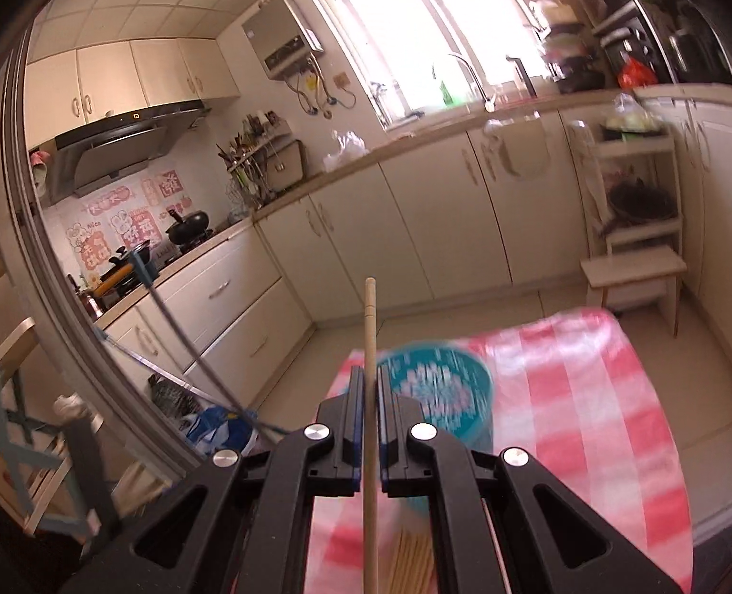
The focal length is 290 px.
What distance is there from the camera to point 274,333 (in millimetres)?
1450

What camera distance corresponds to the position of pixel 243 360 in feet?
4.084

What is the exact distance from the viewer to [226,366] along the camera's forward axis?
1.162 m

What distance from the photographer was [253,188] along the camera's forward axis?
1.754 meters

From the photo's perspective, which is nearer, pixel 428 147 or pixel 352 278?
pixel 428 147

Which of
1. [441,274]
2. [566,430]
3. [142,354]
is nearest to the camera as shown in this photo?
[566,430]

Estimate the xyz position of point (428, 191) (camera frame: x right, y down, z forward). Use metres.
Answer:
(0.243, -0.410, 1.076)

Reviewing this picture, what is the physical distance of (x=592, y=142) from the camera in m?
0.564

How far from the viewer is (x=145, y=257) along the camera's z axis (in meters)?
1.055

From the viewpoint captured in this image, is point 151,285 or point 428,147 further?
point 428,147

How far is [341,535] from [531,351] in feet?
1.166

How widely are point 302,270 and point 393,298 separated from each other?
0.500 m

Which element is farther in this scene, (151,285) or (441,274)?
(441,274)

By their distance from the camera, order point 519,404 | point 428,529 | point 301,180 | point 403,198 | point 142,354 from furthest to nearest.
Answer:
point 301,180
point 403,198
point 142,354
point 519,404
point 428,529

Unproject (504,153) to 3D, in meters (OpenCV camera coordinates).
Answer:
(0.465, -0.490, 0.830)

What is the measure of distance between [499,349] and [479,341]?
45mm

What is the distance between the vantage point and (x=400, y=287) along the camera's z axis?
1.370 m

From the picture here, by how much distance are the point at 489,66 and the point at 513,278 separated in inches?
45.74

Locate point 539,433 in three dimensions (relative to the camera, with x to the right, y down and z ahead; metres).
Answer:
(0.200, 0.156, 0.268)

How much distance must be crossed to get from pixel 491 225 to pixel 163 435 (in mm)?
1228

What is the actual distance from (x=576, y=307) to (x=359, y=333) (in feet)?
3.448

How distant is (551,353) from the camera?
0.354 meters

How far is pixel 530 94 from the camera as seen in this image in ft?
3.295
